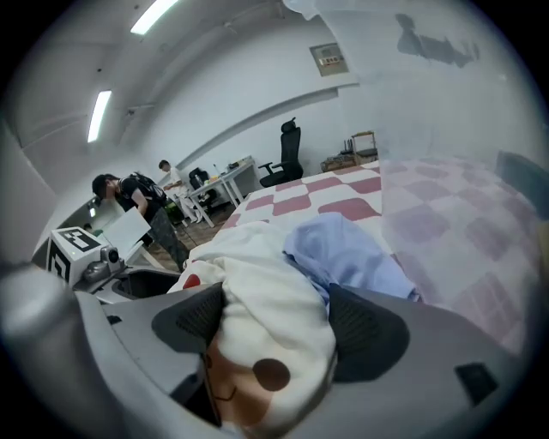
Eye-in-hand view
the surface at (267, 173) depth estimate = 248 centimetres
lens-to-surface at (294, 140) distance = 153 centimetres
depth reading for the surface at (278, 128) = 194 centimetres
depth of the surface at (306, 205) = 25 centimetres
